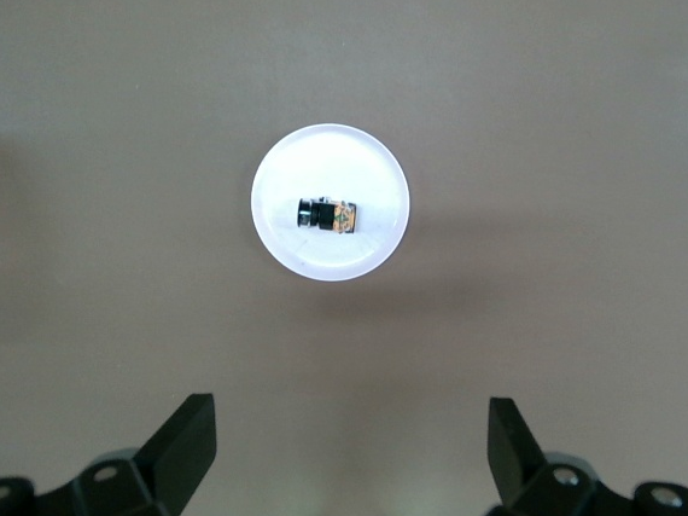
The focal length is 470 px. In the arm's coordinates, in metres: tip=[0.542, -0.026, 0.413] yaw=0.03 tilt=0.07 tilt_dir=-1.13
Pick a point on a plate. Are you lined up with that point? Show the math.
Plate: at (331, 160)
Spot straight below the gripper: (365, 228)
Gap right in the picture ≈ -0.038 m
Gap up in the picture ≈ 0.082 m
Picture right, in the arm's axes = (cos(yaw), sin(yaw)) = (cos(0.03), sin(0.03)) = (1.000, 0.030)
Picture up, in the arm's axes = (-sin(yaw), cos(yaw)) = (-0.030, 1.000)
Move = gap right × picture right + gap up × picture up = -0.038 × (1.000, 0.030) + 0.082 × (-0.030, 1.000) = (-0.040, 0.081) m
New position = tip + move = (0.542, -0.026) + (-0.040, 0.081) = (0.502, 0.055) m
Distance to move = √((-0.040)² + 0.081²) = 0.090 m
Lined up (within 0.02 m)? 0.090 ≥ 0.02, so no
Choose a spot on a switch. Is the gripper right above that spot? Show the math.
Switch: at (326, 213)
Spot straight below the gripper: (365, 228)
Gap right in the picture ≈ -0.043 m
Gap up in the picture ≈ 0.022 m
Picture right, in the arm's axes = (cos(yaw), sin(yaw)) = (cos(0.03), sin(0.03)) = (1.000, 0.030)
Picture up, in the arm's axes = (-sin(yaw), cos(yaw)) = (-0.030, 1.000)
Move = gap right × picture right + gap up × picture up = -0.043 × (1.000, 0.030) + 0.022 × (-0.030, 1.000) = (-0.044, 0.021) m
New position = tip + move = (0.542, -0.026) + (-0.044, 0.021) = (0.498, -0.005) m
Distance to move = √((-0.044)² + 0.021²) = 0.049 m
Lined up (within 0.02 m)? 0.049 ≥ 0.02, so no
